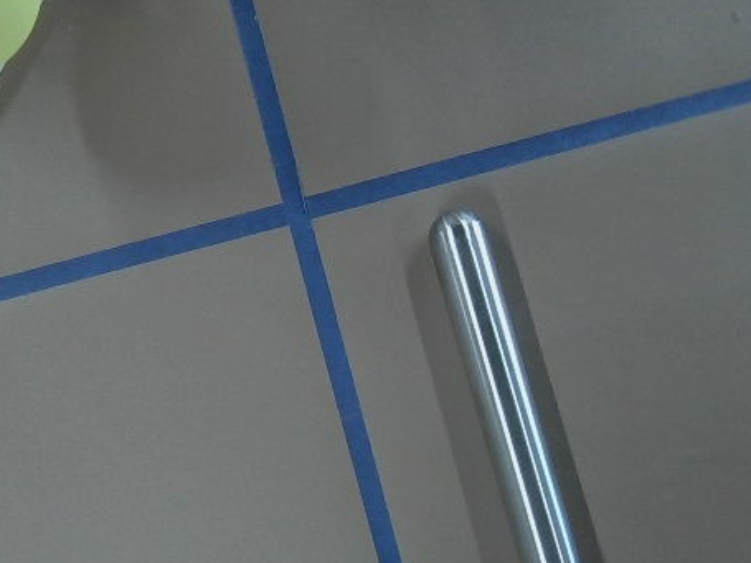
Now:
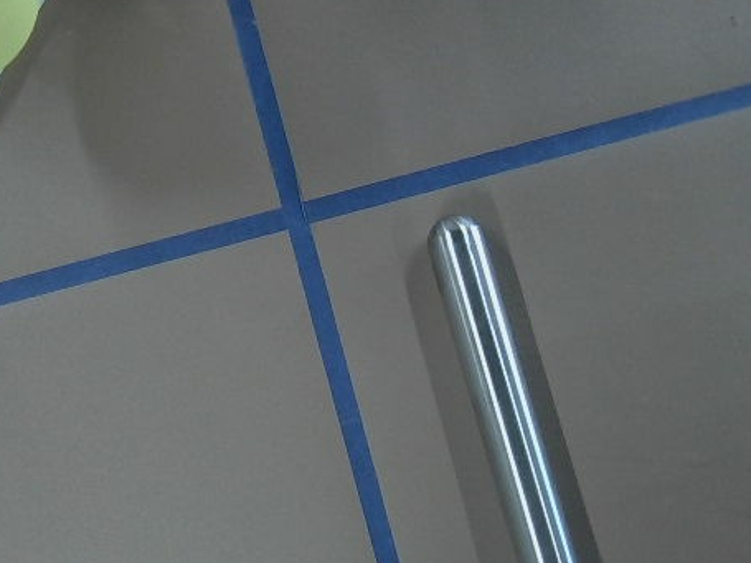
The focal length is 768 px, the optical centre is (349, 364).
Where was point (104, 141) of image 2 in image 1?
[106, 136]
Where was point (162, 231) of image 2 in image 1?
[163, 227]
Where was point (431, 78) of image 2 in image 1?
[432, 73]
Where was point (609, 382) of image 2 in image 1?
[610, 377]
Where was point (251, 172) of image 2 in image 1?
[252, 168]
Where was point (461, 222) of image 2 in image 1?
[462, 217]
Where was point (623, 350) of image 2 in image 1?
[624, 346]
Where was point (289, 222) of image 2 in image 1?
[290, 217]
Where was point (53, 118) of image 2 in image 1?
[54, 113]
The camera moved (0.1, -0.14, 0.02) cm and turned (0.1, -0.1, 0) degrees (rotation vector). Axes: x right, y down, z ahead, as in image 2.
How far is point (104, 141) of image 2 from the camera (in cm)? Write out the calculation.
Match in image 1: (106, 136)
Lens distortion: small
Without the rotation = (106, 136) rotated by (-0.1, 0.1, 0) degrees = (108, 138)
Disparity in x = 108 - 104 = 4 px, too small to triangulate
Depth by eye ≈ 33.2 cm
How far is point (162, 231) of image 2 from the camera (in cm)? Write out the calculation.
Match in image 1: (163, 227)
Lens distortion: small
Without the rotation = (163, 227) rotated by (-0.1, 0.1, 0) degrees = (164, 228)
Disparity in y = 228 - 231 = -3 px, too small to triangulate
Depth by eye ≈ 33.4 cm
